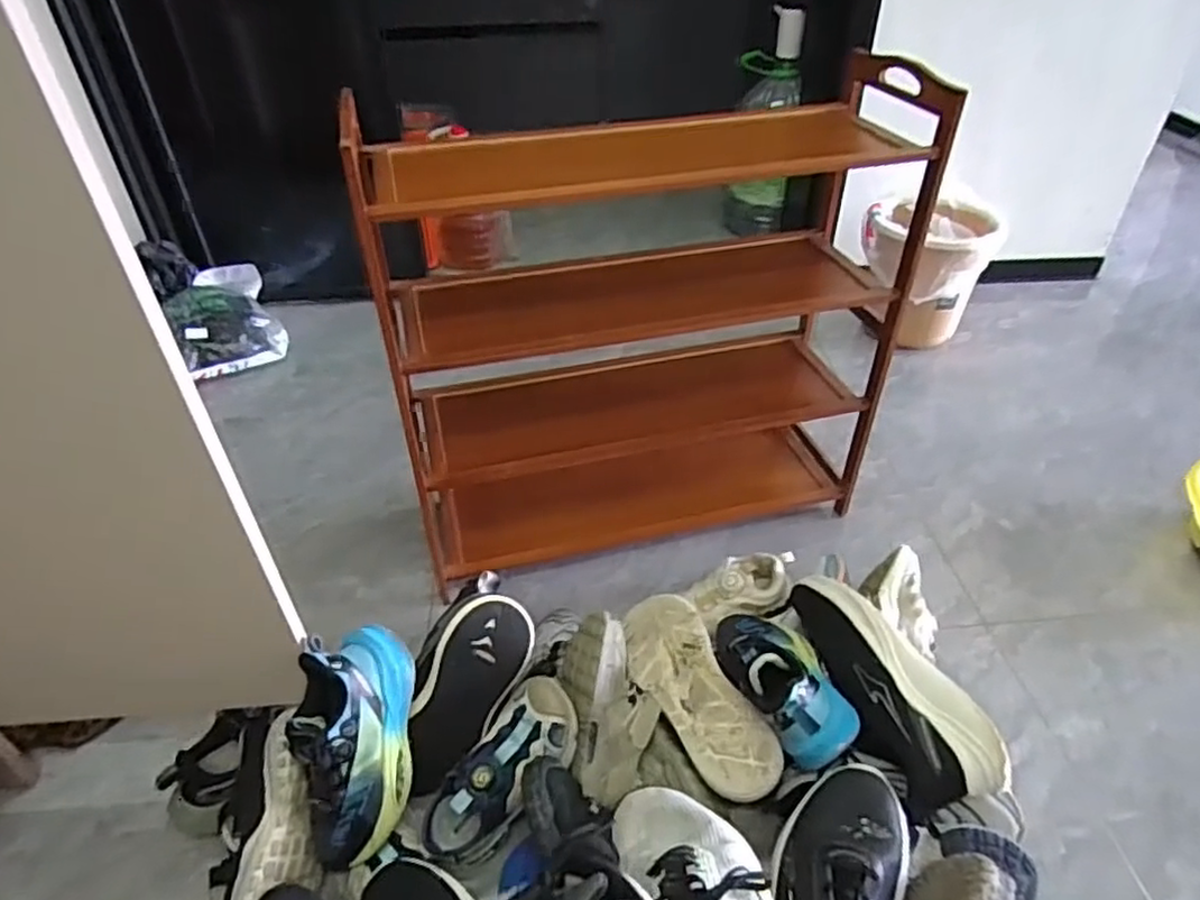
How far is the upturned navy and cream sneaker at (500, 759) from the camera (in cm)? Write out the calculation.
Edge pixels: (567, 695), (437, 859)
Physical size across the line of sight ≈ 22.8 cm
Apparent size = sqrt((567 - 437)^2 + (859 - 695)^2) = 209 px
Focal length ≈ 730 px
Distance from the camera = focal length * physical size / apparent size = 730 * 22.8 / 209 = 79.6 cm
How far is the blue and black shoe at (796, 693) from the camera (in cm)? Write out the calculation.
Edge pixels: (732, 614), (839, 757)
Physical size across the line of sight ≈ 20.8 cm
Apparent size = sqrt((839 - 732)^2 + (757 - 614)^2) = 179 px
Distance from the camera = focal length * physical size / apparent size = 730 * 20.8 / 179 = 84.8 cm
